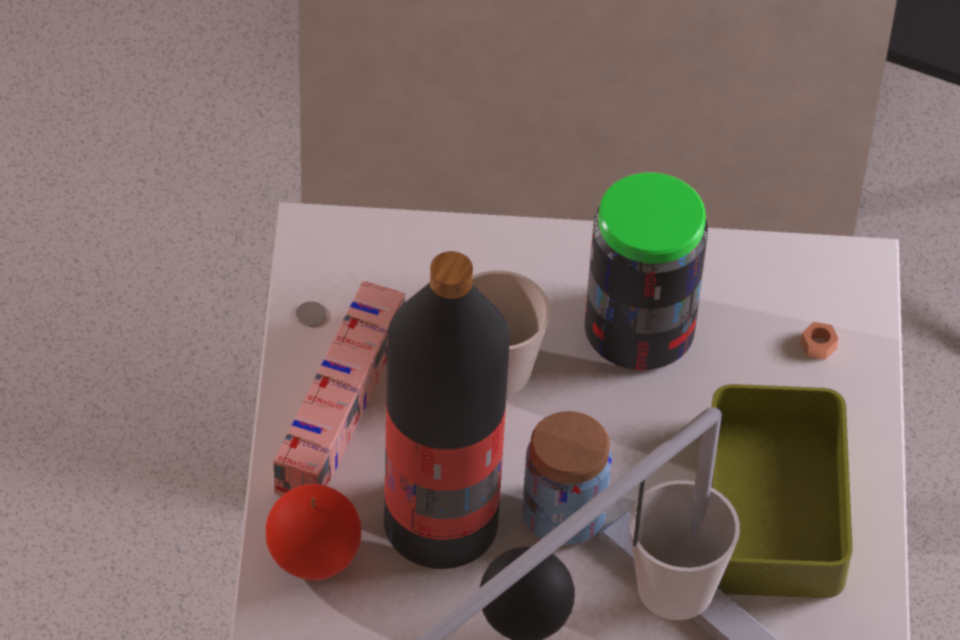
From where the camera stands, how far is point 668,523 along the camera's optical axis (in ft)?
8.521

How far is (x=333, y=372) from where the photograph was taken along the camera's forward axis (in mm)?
2738

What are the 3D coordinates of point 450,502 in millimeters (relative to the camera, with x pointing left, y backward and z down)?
(22, -2612, 135)

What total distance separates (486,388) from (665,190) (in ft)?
0.953

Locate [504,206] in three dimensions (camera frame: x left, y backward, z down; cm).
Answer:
(-2.3, -336.9, -10.8)

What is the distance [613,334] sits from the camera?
9.093 ft

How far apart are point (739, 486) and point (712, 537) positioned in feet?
0.488

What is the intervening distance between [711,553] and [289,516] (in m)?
0.315

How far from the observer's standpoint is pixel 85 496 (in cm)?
381.5

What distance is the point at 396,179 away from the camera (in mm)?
3346

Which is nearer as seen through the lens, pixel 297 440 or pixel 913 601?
pixel 297 440

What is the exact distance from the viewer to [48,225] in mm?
4046

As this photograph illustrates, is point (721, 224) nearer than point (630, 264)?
No

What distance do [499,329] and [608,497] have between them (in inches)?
6.11

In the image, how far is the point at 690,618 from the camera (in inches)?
104.75

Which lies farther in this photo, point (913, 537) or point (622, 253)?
point (913, 537)

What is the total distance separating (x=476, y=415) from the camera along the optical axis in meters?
2.535

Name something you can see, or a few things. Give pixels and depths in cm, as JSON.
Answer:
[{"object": "cup", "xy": [679, 555], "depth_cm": 262.2}, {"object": "tray", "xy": [785, 489], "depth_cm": 273.3}]
